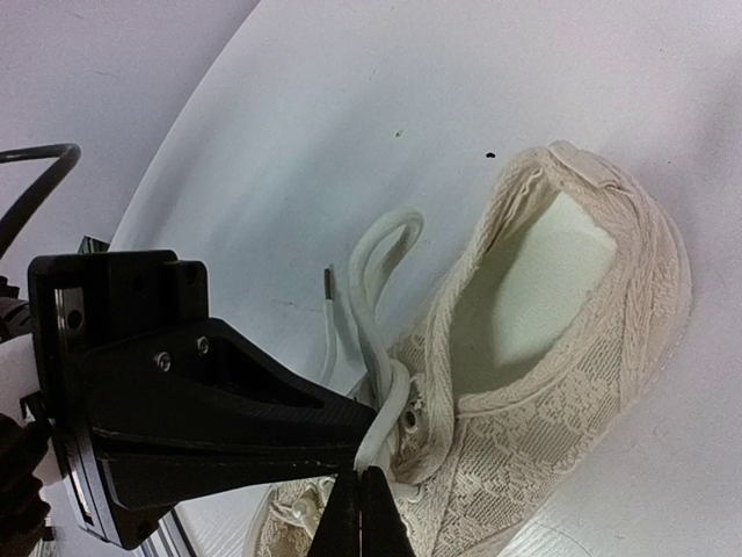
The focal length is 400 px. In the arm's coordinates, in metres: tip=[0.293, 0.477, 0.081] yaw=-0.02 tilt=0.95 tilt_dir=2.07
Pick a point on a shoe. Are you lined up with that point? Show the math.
Shoe: pixel (554, 319)
Spot straight below the gripper: (403, 469)
Error right in the picture ≈ 0.039 m
Error up in the picture ≈ 0.050 m
Picture right, in the arm's axes = (cos(yaw), sin(yaw)) = (cos(-0.02), sin(-0.02)) = (1.000, -0.020)
Picture up, in the arm's axes = (-sin(yaw), cos(yaw)) = (0.020, 1.000)
Move = error right × picture right + error up × picture up = 0.039 × (1.000, -0.020) + 0.050 × (0.020, 1.000) = (0.040, 0.049) m
Target = tip + move = (0.293, 0.477) + (0.040, 0.049) = (0.333, 0.526) m
Length of the move = √(0.040² + 0.049²) = 0.063 m
Lined up (within 0.02 m)? 0.063 ≥ 0.02, so no
